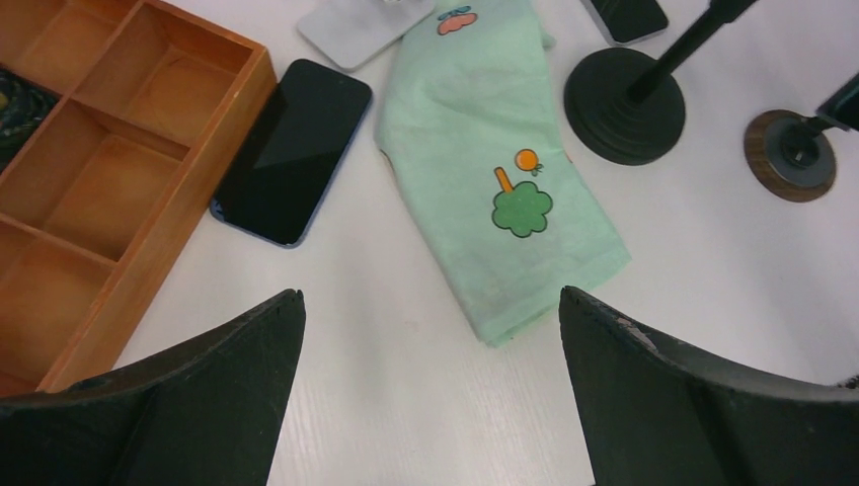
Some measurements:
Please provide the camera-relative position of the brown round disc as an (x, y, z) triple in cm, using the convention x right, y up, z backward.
(32.2, 4.8, -39.6)

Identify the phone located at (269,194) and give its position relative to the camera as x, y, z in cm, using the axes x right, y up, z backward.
(-12.1, 3.6, -31.9)

